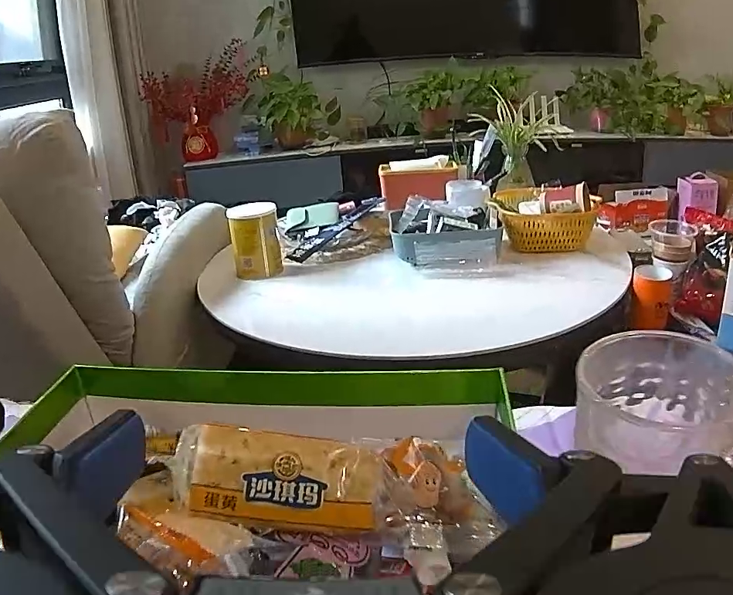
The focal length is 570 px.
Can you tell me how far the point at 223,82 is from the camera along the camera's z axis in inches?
90.65

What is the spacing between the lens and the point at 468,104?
2.32 meters

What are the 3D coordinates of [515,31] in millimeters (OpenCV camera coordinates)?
(673, -1146, 2255)

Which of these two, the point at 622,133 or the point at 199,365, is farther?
the point at 622,133

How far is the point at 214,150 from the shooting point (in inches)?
94.64

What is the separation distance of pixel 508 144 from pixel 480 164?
98 mm

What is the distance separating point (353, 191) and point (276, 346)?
1732mm

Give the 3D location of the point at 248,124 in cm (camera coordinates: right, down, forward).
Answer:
(-50.7, -75.6, 239.3)

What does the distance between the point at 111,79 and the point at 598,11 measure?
213.9 cm

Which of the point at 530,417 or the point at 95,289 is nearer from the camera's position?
the point at 530,417

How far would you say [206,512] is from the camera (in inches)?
7.70

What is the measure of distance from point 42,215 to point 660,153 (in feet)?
8.11

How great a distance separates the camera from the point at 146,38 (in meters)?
2.28

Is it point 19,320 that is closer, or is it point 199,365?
point 19,320

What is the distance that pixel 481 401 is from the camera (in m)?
0.32

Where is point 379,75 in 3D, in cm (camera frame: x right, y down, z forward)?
(7.1, -96.5, 237.6)

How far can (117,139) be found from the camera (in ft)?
7.01

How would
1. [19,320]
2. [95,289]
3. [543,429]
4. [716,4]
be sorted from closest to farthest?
[543,429] < [19,320] < [95,289] < [716,4]

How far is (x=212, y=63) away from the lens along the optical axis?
91.78 inches

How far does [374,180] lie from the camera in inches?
92.92

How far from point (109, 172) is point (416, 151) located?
126.7 centimetres

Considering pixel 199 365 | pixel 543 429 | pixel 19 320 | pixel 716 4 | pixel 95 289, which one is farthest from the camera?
pixel 716 4

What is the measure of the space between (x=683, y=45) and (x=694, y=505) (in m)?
2.90
